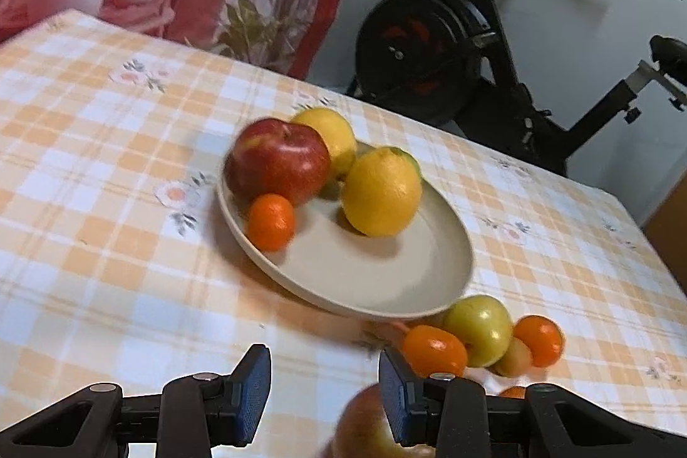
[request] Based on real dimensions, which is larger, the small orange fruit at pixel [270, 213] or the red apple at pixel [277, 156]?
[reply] the red apple
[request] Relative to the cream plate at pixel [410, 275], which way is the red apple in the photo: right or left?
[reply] left
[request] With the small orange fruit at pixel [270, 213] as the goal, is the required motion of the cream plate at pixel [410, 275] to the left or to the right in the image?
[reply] left
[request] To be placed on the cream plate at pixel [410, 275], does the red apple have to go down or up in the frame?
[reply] down
